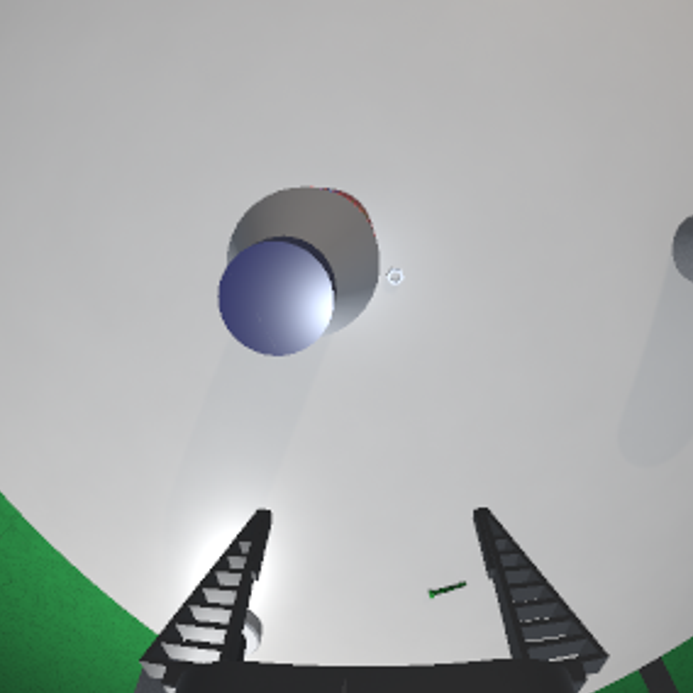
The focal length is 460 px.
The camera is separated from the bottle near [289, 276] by 4.5 in.
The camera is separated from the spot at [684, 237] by 10.3 in.
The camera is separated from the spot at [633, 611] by 16.2 in.
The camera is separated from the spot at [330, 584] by 15.4 in.
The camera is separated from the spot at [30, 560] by 53.4 in.
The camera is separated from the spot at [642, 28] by 8.9 in.
